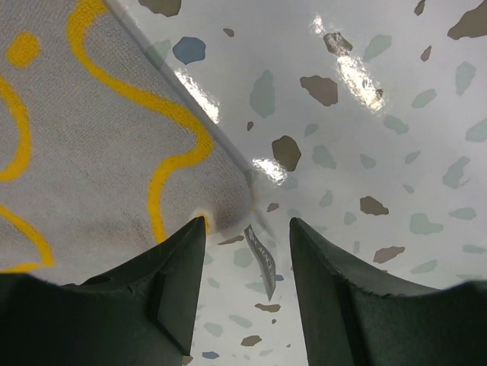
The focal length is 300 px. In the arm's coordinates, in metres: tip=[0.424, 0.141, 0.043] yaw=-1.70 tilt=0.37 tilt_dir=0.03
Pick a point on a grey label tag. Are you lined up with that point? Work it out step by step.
Grey label tag: pixel (266, 261)
Spot straight below the gripper: (250, 191)
Gap right in the picture ≈ 0.011 m
Gap up in the picture ≈ -0.056 m
Picture right, in the arm's axes = (cos(yaw), sin(yaw)) = (cos(-1.70), sin(-1.70)) = (-0.129, -0.992)
Picture up, in the arm's axes = (-sin(yaw), cos(yaw)) = (0.992, -0.129)
Move = gap right × picture right + gap up × picture up = 0.011 × (-0.129, -0.992) + (-0.056) × (0.992, -0.129) = (-0.057, -0.004) m
New position = tip + move = (0.424, 0.141) + (-0.057, -0.004) = (0.367, 0.137) m
Distance to move = √((-0.057)² + (-0.004)²) = 0.057 m
Lined up (within 0.02 m)? 0.057 ≥ 0.02, so no
